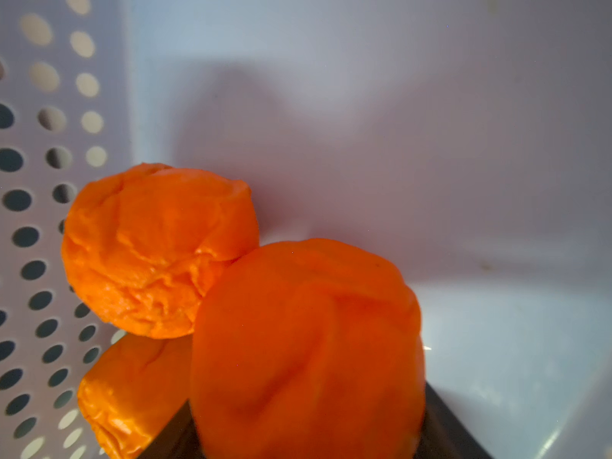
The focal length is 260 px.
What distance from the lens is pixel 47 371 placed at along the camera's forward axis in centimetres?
13.3

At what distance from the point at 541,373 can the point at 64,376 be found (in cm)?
23.1

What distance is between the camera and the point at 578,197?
0.086 m

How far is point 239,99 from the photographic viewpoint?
113 mm

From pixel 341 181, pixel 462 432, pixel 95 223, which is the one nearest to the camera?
pixel 462 432

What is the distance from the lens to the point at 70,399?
147 millimetres

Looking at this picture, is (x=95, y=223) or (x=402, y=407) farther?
(x=95, y=223)

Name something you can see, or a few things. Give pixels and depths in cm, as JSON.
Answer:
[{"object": "neighbour", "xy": [156, 250], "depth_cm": 8.4}]

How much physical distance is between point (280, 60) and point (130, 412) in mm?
160

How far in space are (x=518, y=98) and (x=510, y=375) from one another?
10.7 centimetres

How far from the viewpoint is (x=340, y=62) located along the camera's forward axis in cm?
9.9

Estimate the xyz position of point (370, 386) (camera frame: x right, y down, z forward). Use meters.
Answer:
(0.016, 0.036, 0.062)

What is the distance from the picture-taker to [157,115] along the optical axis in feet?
0.422

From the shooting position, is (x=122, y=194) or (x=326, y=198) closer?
(x=122, y=194)

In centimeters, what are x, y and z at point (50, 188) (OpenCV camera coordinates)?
(-10.7, -1.6, 11.2)

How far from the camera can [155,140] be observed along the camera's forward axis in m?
0.133

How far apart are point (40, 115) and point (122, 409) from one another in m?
0.122

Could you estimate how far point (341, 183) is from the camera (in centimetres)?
11.0
